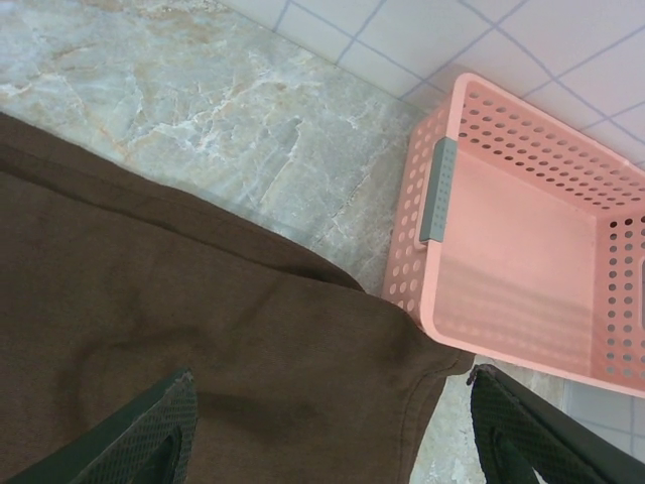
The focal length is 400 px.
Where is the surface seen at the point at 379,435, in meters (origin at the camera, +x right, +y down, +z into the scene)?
(0.042, 0.153, 0.314)

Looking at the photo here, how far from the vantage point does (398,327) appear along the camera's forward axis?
0.905 ft

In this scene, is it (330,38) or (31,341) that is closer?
(31,341)

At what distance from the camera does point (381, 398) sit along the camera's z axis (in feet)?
1.045

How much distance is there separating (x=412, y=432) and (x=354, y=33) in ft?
1.082

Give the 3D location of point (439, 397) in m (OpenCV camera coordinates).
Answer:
(0.099, 0.135, 0.346)

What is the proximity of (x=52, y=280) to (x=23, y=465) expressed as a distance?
0.106 metres

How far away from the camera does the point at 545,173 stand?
411mm

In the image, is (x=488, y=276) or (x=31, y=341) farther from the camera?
(x=488, y=276)

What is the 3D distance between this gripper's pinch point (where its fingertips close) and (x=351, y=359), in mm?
206

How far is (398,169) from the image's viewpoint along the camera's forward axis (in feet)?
1.203

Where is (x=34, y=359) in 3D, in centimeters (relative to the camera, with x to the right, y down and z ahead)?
(-17.6, 7.0, 23.7)

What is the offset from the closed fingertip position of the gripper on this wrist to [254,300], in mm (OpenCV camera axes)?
(-55, 8, 198)

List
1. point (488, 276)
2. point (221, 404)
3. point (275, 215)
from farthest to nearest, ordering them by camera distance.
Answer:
point (488, 276) → point (275, 215) → point (221, 404)

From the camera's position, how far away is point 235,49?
32.3 centimetres

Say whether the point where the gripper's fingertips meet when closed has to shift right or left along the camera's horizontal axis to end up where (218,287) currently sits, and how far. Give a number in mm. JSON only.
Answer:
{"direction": "left", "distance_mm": 80}

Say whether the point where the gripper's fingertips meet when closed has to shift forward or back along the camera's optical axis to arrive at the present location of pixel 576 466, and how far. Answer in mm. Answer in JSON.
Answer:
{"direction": "back", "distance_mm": 39}

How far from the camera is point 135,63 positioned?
29.0 centimetres

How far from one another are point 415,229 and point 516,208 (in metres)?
0.180

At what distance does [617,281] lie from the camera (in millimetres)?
430

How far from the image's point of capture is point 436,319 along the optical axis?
1.158 ft

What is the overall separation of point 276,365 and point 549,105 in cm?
31.7

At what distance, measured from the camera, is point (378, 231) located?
1.138 ft

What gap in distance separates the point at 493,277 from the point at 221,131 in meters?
0.285

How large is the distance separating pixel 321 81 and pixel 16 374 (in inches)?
12.14

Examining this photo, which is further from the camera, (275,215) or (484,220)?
(484,220)

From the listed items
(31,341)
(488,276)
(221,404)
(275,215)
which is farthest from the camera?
(488,276)
